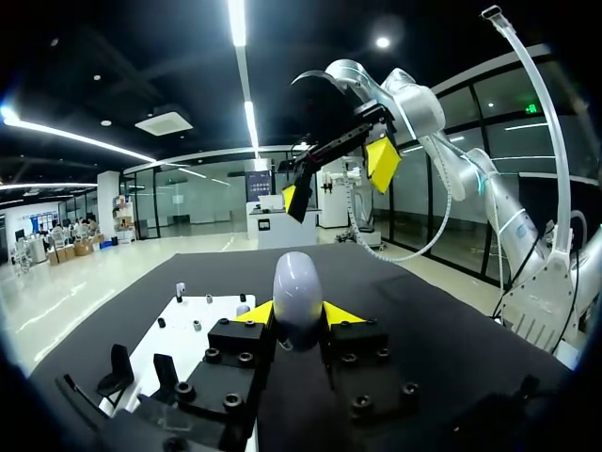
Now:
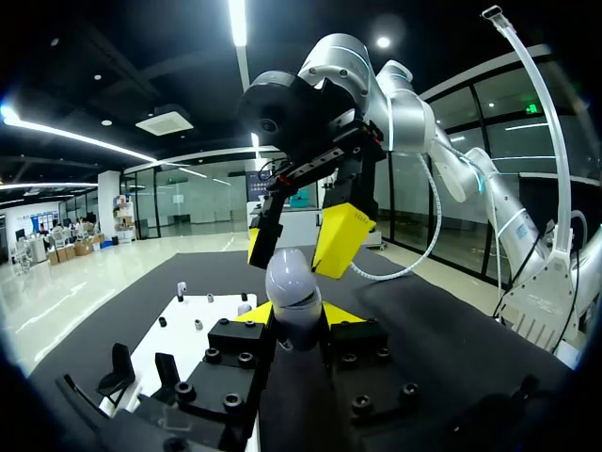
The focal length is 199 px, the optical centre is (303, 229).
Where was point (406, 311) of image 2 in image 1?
[405, 311]
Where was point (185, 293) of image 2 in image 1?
[184, 294]
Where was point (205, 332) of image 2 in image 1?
[205, 333]
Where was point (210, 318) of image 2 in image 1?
[209, 319]
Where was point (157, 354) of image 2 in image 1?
[156, 355]
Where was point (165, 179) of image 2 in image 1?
[164, 179]
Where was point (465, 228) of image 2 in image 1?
[464, 228]
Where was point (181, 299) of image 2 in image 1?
[179, 300]
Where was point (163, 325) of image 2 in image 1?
[161, 326]
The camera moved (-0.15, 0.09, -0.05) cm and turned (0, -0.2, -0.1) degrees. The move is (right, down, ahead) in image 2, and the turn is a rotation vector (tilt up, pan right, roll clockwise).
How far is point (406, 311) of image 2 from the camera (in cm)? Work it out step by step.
Same point in image 1: (405, 311)
Lens distortion: too large to triangulate
Depth ≈ 25.3 cm
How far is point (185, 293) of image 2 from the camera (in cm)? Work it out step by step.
Same point in image 1: (184, 294)
Lens distortion: too large to triangulate
Depth ≈ 32.8 cm
